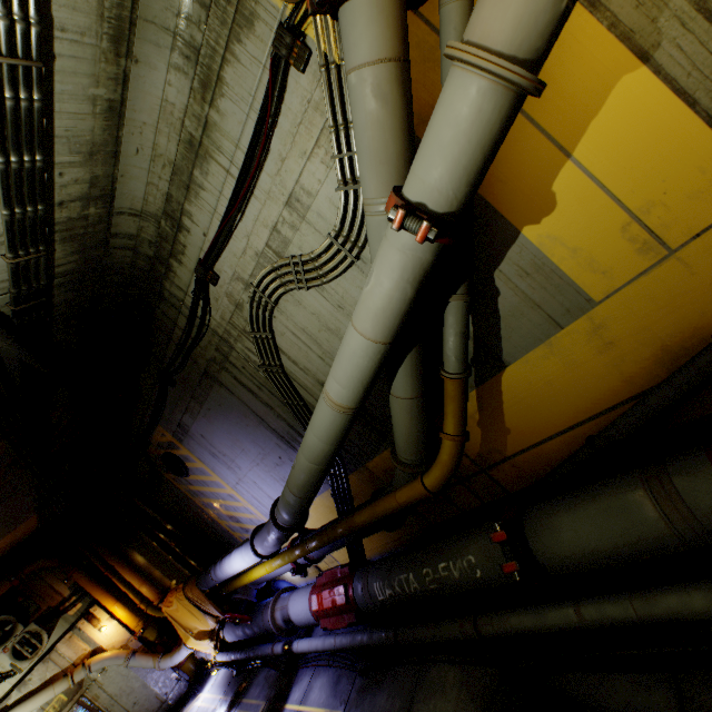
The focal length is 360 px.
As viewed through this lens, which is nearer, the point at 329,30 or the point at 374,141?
the point at 374,141

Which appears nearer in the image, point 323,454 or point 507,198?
point 507,198

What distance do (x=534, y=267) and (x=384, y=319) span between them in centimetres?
166

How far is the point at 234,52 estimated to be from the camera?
366 cm

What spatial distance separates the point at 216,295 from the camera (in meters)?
5.50

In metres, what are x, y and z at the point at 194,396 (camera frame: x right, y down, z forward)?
(-3.26, 0.82, 7.17)

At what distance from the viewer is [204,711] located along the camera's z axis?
916cm

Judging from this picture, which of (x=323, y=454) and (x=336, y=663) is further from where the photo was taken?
(x=336, y=663)

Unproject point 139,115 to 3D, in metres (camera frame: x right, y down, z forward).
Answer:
(-2.54, -2.83, 4.18)

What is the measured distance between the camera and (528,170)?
313 cm

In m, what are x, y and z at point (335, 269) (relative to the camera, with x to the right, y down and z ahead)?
(-0.25, -1.06, 4.37)

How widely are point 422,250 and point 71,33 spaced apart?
370 cm

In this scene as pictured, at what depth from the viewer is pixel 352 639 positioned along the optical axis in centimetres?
573

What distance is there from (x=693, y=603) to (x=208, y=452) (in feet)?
26.1

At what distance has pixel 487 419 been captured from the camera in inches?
180

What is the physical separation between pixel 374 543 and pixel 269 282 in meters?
5.47

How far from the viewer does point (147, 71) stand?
3.88 metres

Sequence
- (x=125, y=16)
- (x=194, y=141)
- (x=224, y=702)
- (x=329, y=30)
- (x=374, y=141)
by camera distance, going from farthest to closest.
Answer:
1. (x=224, y=702)
2. (x=194, y=141)
3. (x=125, y=16)
4. (x=329, y=30)
5. (x=374, y=141)

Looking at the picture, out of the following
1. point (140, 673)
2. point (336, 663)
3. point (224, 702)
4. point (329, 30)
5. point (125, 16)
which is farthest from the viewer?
point (140, 673)

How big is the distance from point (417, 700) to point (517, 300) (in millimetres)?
4870

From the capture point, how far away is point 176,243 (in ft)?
17.4

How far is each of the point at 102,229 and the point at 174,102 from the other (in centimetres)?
205

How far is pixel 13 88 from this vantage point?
3.01 m
